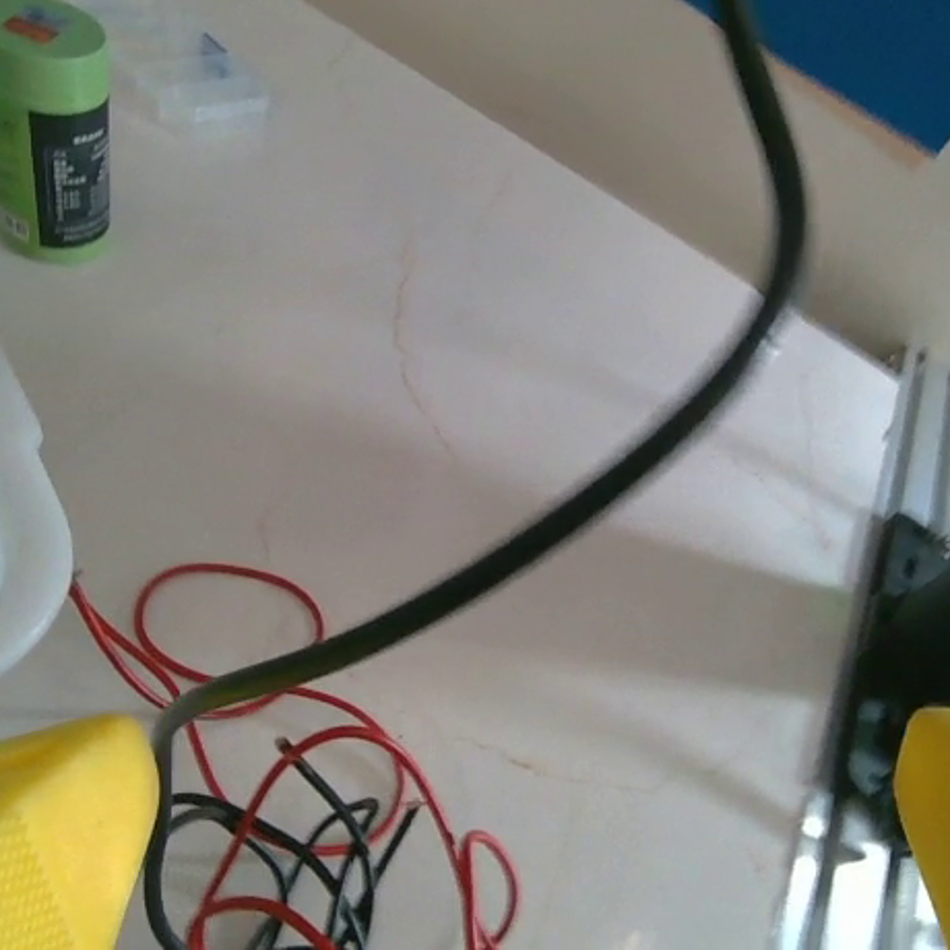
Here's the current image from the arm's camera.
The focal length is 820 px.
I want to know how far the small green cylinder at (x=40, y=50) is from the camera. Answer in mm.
Its depth is about 320mm.
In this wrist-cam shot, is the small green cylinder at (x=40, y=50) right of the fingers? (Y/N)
N.
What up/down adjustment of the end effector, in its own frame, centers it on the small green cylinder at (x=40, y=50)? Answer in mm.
Jog 78mm up.
